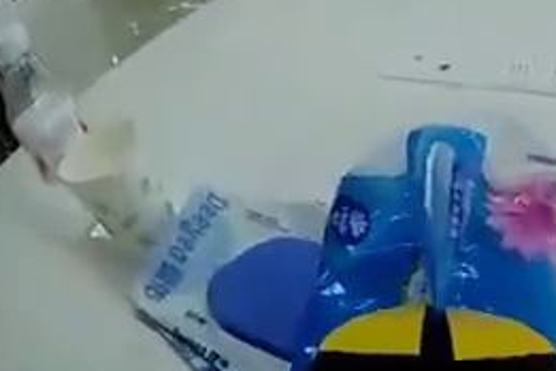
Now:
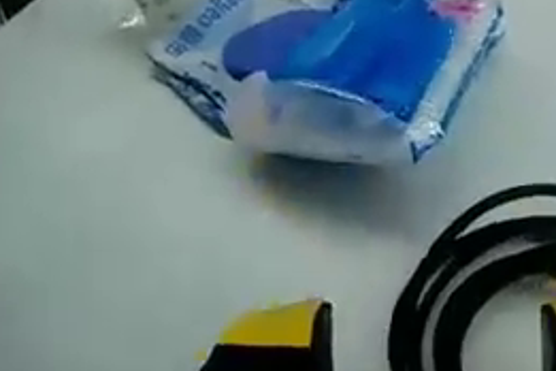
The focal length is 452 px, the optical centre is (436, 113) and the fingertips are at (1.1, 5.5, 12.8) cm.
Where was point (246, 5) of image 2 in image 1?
[219, 227]
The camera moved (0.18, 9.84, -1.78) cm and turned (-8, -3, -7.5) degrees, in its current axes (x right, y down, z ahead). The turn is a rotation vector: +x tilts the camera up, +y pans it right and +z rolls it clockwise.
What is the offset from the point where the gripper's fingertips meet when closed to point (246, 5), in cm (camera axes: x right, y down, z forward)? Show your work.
Match in image 1: (219, 227)
Lens distortion: too large to triangulate
Depth ≈ 30.2 cm
Right of the camera ≈ -13.9 cm
Down from the camera ≈ -7.9 cm
Offset = (right, down, depth) − fingertips = (-13.9, -7.9, 30.2) − (1.1, 5.5, 12.8) = (-15.0, -13.4, 17.4) cm
Between the fingers? no
